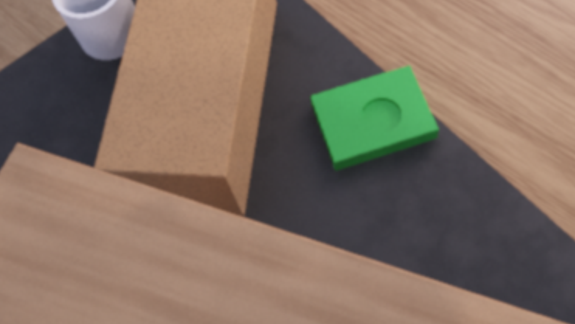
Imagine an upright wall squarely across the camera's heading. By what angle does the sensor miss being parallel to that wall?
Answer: 63°
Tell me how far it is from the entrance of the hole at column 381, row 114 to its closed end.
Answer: 0.3 centimetres
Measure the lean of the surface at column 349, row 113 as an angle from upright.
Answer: 90°
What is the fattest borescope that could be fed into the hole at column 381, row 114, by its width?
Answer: 2.3 centimetres
